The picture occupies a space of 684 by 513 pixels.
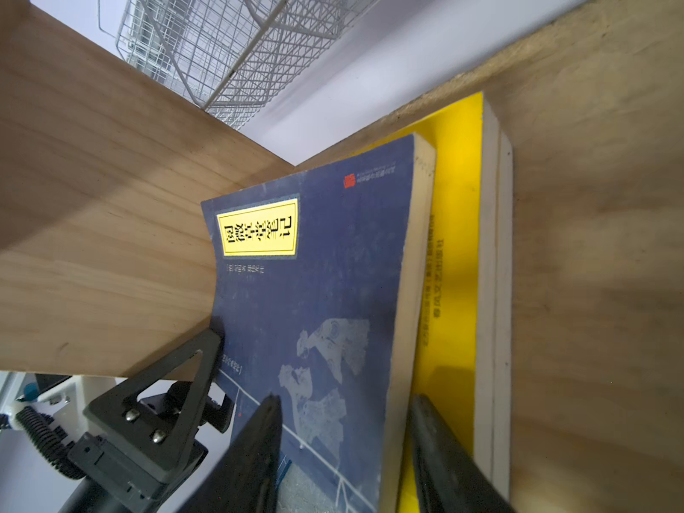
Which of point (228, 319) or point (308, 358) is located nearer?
point (308, 358)

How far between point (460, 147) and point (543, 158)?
1.53 inches

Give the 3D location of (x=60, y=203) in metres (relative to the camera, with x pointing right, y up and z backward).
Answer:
(-0.179, 0.032, -0.184)

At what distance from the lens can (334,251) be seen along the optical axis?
0.422ft

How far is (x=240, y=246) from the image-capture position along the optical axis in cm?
20.3

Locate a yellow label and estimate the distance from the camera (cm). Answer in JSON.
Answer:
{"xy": [258, 228], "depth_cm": 18.3}

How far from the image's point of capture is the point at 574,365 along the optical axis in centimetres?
9.4

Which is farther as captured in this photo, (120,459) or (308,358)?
(120,459)

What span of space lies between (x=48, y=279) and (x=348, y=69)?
0.38 metres

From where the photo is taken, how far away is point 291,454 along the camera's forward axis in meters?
0.13

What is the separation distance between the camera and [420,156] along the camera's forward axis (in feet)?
0.35

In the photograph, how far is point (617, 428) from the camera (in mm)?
83

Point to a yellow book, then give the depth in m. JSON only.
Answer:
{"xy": [456, 222], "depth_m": 0.103}

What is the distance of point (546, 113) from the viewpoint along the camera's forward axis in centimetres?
12.1

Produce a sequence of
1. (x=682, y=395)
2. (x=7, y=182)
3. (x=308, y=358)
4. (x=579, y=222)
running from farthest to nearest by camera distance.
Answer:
(x=7, y=182) → (x=308, y=358) → (x=579, y=222) → (x=682, y=395)

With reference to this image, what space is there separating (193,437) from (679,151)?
26.7 centimetres

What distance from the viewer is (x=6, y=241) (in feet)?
0.55

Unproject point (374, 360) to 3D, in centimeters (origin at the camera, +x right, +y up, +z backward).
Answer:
(1.2, -3.4, -10.2)

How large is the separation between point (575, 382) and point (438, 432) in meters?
0.05
